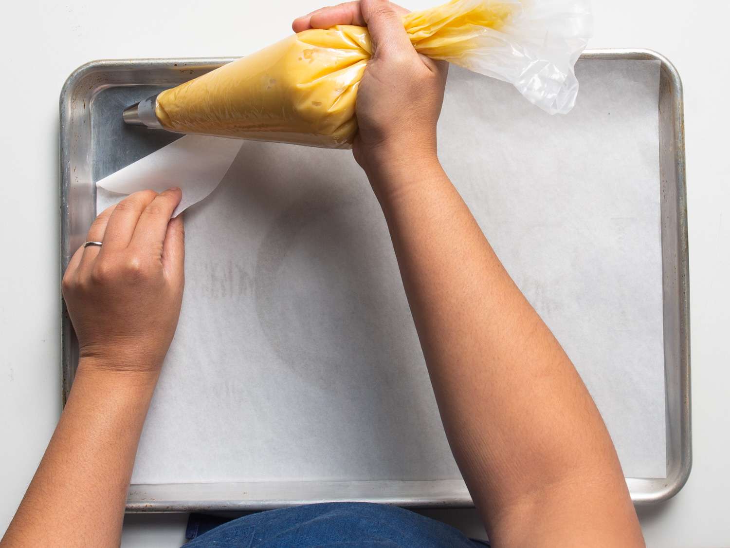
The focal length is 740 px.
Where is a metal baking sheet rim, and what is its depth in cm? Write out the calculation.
Position in the image: (392, 492)
Edges: (64, 259), (686, 343)
Span in pixels = √((686 − 64)² + (343 − 259)²) = 628 px
Real span ≈ 45.8 cm
Depth = focal length × real span / span in pixels = 740 × 45.8 / 628 = 54.0 cm
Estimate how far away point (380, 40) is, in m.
0.438
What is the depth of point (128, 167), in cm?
53.9
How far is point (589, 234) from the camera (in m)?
0.546
